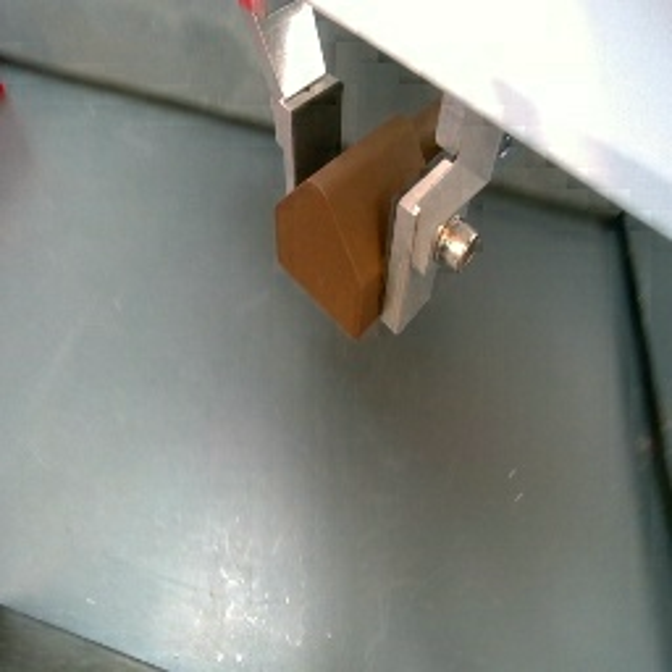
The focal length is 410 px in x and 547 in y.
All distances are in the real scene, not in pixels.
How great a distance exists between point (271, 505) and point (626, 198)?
0.418ft

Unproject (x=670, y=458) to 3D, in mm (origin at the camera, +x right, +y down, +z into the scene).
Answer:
(133, 35, 159)

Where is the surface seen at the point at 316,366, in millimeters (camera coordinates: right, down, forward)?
(-5, 9, 179)

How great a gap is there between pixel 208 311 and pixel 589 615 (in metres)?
0.173

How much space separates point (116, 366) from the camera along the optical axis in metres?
0.175

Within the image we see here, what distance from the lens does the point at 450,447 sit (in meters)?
0.165

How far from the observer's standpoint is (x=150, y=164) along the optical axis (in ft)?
0.769

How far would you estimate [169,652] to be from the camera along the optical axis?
0.130 metres

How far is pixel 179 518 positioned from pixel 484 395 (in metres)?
0.128

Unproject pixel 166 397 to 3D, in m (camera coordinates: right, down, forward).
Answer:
(-0.067, 0.018, 0.170)

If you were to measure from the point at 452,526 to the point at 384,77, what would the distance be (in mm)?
178

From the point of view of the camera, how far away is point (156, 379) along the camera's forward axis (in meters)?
0.173

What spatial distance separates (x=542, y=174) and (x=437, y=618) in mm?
179

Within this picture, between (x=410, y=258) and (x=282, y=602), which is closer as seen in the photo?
(x=410, y=258)

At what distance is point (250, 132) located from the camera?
251mm

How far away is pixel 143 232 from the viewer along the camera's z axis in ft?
0.692

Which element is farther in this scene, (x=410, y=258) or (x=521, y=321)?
(x=521, y=321)

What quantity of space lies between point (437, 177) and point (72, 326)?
0.165 metres

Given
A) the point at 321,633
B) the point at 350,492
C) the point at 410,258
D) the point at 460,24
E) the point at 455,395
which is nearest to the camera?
the point at 460,24

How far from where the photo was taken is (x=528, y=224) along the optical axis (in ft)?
0.739

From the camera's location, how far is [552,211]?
9.02 inches

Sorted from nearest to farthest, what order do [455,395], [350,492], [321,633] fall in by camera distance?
[321,633] → [350,492] → [455,395]

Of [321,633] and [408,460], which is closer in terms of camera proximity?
[321,633]
